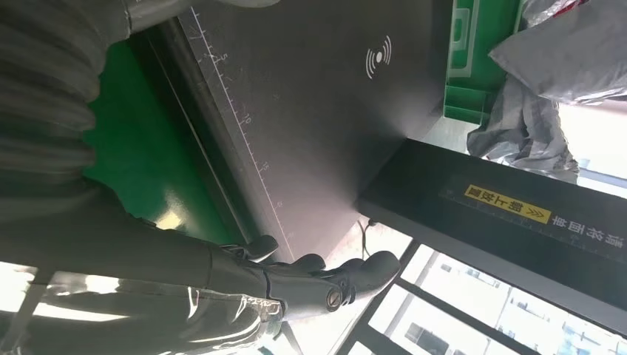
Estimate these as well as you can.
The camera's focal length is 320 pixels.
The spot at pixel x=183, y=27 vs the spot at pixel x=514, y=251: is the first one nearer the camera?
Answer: Yes.
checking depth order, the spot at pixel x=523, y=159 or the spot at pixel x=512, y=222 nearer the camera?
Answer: spot at pixel x=512, y=222
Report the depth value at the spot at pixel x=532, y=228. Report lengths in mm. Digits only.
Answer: 360
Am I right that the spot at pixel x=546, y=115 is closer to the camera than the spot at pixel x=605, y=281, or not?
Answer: No.
